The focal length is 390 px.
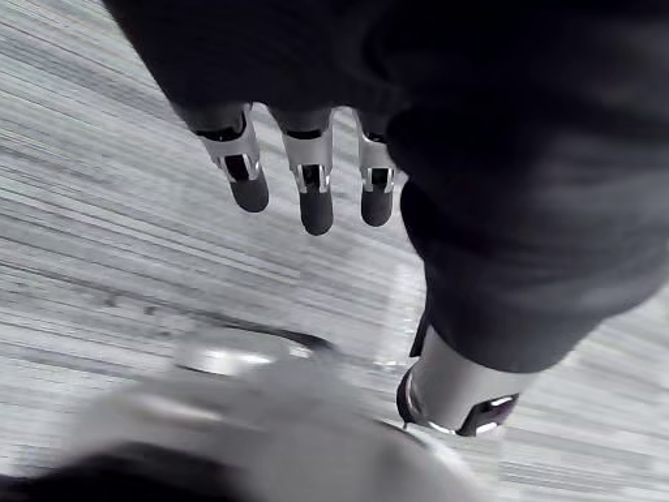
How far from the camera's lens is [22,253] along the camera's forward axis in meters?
0.432

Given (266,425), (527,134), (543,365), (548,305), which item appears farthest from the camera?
(266,425)

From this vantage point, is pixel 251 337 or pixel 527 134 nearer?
pixel 527 134

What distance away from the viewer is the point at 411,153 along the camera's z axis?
2.91 inches

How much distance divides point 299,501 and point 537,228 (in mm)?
187

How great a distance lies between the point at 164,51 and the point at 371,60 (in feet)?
0.147

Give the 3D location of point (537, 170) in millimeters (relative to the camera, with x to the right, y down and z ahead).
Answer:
(31, -12, 59)

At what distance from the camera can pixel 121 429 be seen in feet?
1.100

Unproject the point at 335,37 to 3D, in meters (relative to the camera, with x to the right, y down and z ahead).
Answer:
(0.000, -0.036, 0.071)

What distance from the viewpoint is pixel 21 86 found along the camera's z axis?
1.465 feet

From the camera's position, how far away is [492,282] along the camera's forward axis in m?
0.080

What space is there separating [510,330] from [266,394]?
246 millimetres

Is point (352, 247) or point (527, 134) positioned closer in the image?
point (527, 134)

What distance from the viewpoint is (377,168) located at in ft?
0.567

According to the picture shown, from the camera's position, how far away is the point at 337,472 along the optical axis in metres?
0.211

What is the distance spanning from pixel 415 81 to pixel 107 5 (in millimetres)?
65

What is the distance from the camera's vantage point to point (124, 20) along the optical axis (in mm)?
84

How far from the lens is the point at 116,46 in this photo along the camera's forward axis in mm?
476

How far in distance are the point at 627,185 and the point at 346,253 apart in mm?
462

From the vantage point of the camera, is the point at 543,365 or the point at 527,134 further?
the point at 543,365

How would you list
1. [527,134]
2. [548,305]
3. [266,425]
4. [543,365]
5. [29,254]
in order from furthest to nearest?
[29,254] > [266,425] > [543,365] > [548,305] > [527,134]

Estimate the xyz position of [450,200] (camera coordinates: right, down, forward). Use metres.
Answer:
(0.022, -0.009, 0.073)

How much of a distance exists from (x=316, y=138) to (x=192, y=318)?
34.7 centimetres
